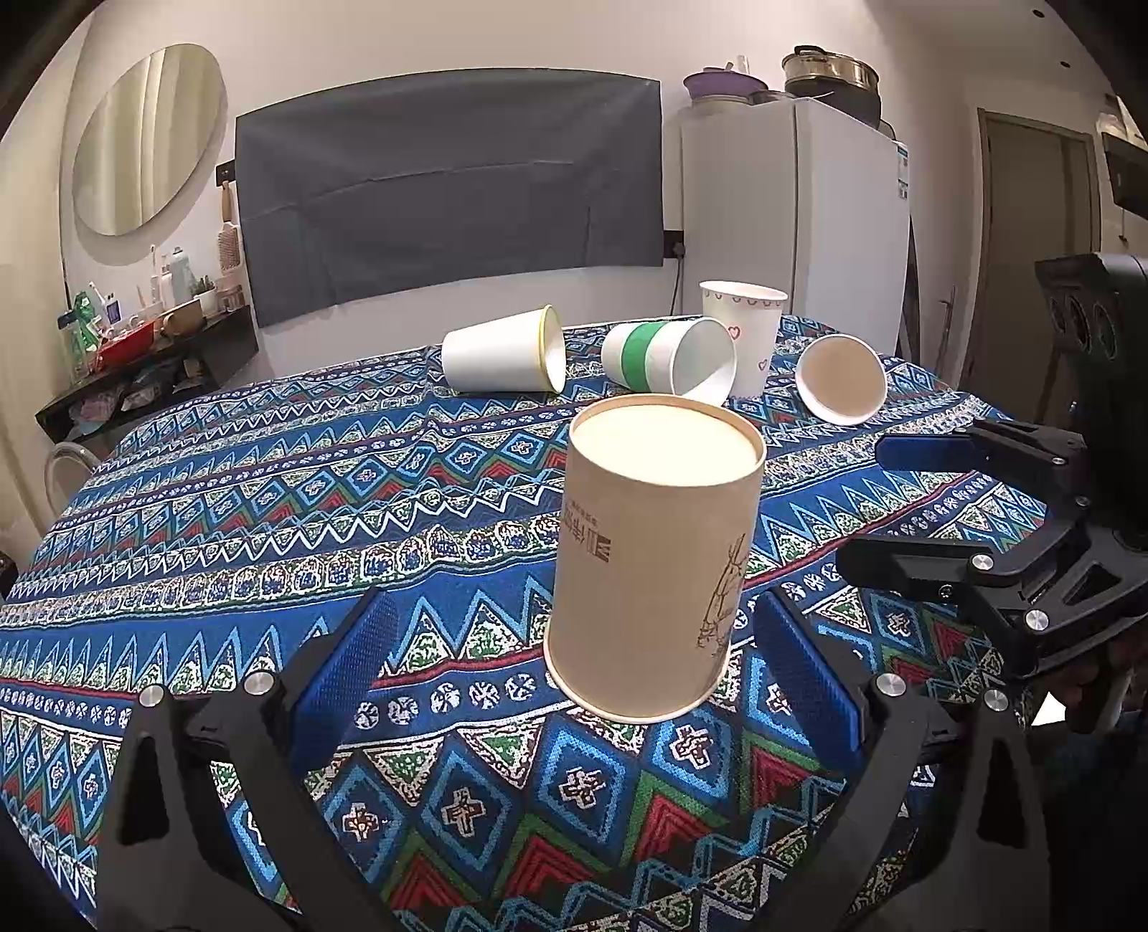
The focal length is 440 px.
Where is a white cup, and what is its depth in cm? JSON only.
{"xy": [511, 354], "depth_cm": 32.4}
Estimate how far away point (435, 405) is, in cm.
34.0
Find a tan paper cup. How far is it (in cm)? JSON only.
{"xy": [664, 474], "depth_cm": 9.5}
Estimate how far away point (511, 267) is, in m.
1.081
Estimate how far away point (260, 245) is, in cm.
80.9
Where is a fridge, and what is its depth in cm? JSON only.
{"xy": [795, 196], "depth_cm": 74.4}
